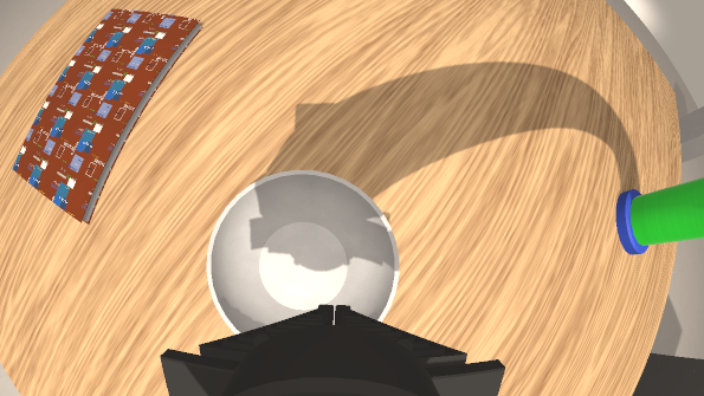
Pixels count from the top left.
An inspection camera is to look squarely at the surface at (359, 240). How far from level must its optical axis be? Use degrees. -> 44 degrees.
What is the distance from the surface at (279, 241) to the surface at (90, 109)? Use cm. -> 23.7 cm.
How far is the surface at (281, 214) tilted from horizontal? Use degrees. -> 41 degrees.
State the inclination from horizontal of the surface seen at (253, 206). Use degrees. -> 63 degrees.
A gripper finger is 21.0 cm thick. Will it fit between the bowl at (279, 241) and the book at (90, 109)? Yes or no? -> No.
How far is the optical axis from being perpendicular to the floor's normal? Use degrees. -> 74 degrees.
